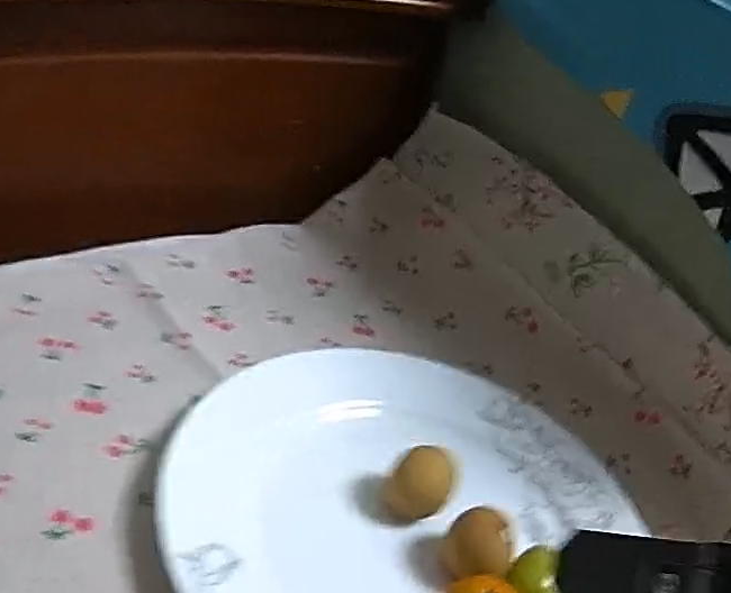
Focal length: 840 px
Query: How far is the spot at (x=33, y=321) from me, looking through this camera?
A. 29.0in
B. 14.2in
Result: B.
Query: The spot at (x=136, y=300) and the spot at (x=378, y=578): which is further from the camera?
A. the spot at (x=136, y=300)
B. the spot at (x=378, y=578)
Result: A.
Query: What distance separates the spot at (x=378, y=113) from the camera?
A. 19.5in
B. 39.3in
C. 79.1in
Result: A.
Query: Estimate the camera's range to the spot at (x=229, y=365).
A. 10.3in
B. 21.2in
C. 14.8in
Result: C.
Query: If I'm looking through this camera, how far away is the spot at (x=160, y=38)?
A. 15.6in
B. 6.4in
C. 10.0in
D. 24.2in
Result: A.
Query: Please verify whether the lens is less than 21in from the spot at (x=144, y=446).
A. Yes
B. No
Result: A.
